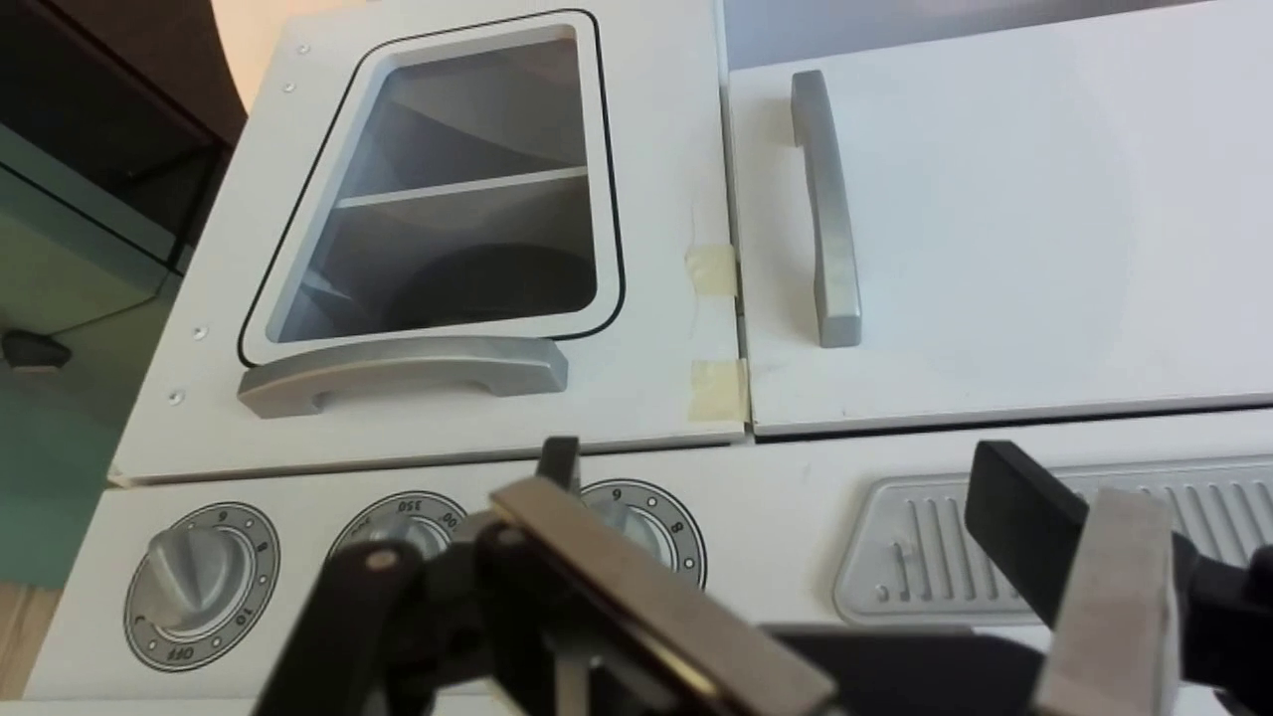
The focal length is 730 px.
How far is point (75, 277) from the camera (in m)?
1.224
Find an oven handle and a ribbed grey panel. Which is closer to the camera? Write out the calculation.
Oven handle: pixel (403, 372), depth: about 25.1 cm
Ribbed grey panel: pixel (924, 557), depth: about 20.8 cm
Depths: 20.8 < 25.1
Closer: ribbed grey panel
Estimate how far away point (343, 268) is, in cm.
34.9
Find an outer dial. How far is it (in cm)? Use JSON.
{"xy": [189, 577], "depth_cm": 24.1}
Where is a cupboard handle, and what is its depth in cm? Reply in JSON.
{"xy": [828, 209], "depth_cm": 24.5}
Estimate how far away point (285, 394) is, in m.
0.263
